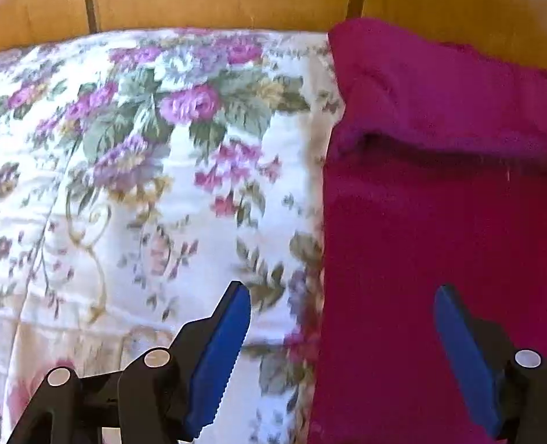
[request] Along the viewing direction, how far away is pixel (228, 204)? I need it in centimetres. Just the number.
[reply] 22.1
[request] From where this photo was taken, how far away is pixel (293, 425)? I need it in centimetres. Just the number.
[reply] 13.8
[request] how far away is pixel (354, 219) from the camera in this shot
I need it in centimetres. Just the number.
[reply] 19.9
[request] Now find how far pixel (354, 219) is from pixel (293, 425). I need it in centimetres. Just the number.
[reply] 11.6
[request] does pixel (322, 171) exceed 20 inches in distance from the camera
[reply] No.
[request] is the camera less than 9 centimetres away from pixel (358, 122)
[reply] No.
